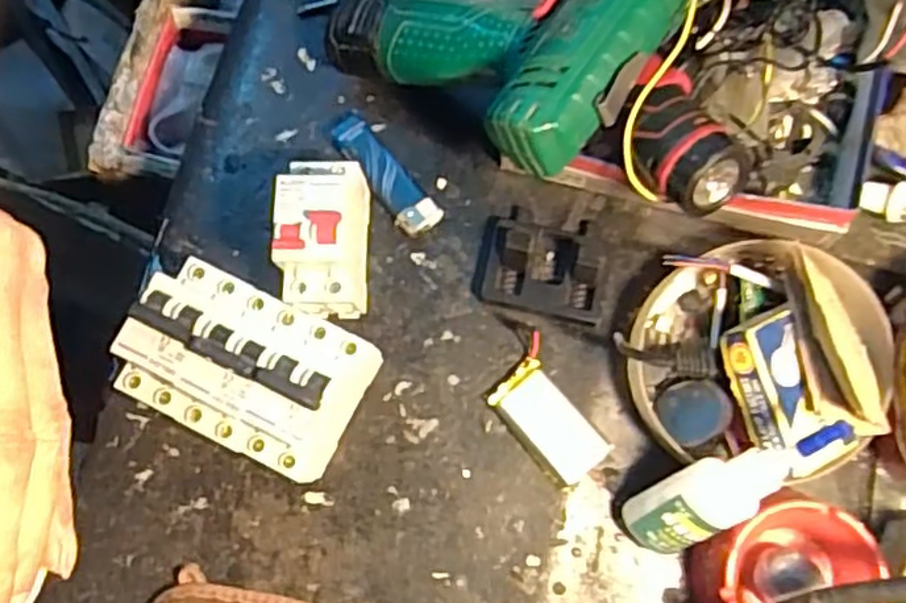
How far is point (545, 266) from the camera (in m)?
0.436
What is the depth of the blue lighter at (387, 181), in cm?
46.7
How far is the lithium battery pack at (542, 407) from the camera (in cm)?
44.3
